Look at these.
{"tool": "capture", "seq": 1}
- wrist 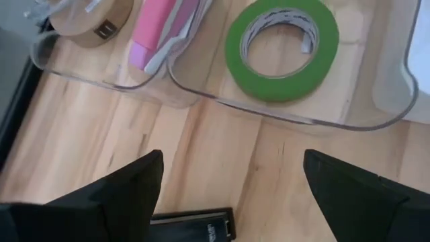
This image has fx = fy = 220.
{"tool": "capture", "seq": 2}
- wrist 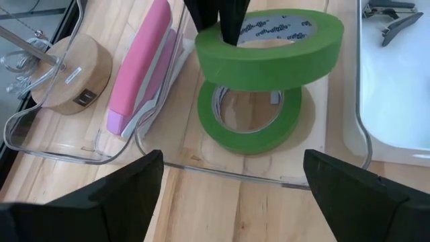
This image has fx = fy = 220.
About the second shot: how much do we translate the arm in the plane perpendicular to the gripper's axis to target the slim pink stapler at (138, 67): Approximately 0.104 metres left and 0.030 metres up.
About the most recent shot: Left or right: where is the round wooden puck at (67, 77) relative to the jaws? From what I can see, left.
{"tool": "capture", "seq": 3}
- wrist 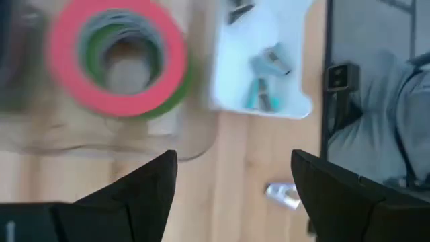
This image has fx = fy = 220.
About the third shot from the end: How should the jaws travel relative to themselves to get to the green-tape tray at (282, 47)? I'd say 0.066 metres right, 0.052 metres up and 0.171 metres forward.
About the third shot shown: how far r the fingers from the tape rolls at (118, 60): Approximately 0.221 metres.
